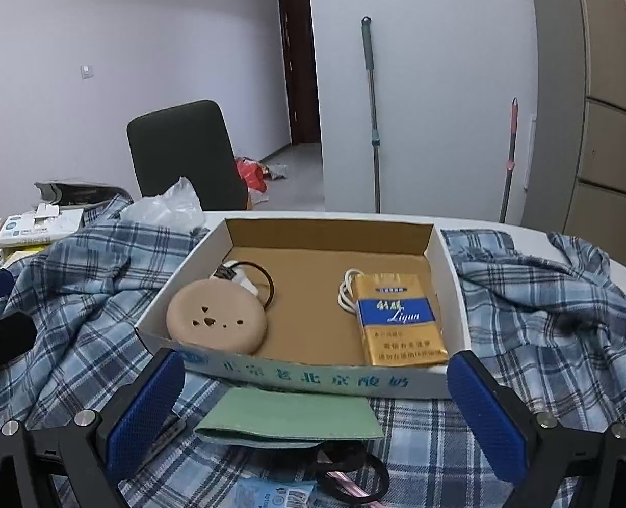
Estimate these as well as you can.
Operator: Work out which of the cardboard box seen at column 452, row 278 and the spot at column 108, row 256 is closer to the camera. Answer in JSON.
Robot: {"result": "cardboard box seen at column 452, row 278"}
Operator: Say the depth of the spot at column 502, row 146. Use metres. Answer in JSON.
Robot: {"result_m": 1.076}
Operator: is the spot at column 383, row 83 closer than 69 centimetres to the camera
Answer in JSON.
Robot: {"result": false}
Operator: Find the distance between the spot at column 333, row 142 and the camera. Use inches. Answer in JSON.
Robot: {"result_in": 51.9}
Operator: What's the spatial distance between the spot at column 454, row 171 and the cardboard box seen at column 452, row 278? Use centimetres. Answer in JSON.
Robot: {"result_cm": 115.4}
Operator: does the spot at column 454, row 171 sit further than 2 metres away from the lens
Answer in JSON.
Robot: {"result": false}
